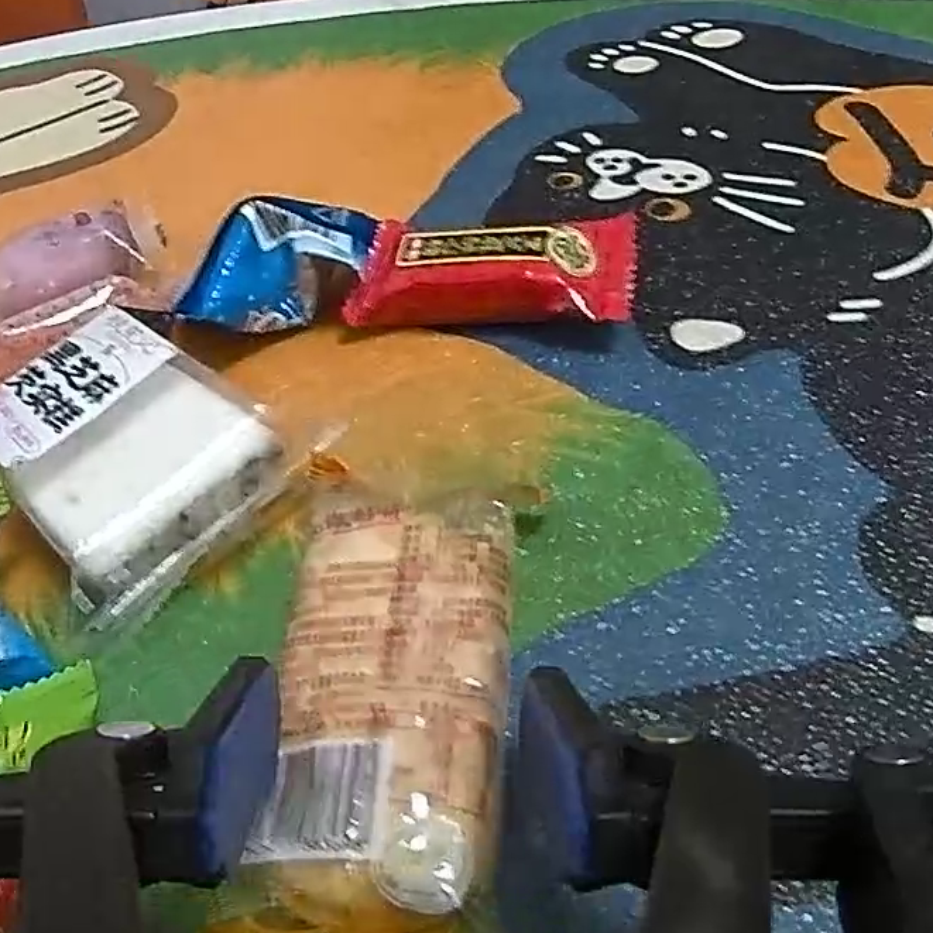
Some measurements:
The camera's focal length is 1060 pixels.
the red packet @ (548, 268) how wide About 24 mm across.
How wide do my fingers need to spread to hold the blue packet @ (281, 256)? Approximately 36 mm.
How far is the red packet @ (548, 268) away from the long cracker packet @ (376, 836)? That's roughly 161 mm.
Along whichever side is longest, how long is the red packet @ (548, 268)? It comes to about 68 mm.
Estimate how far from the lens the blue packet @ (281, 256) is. Around 264 mm.
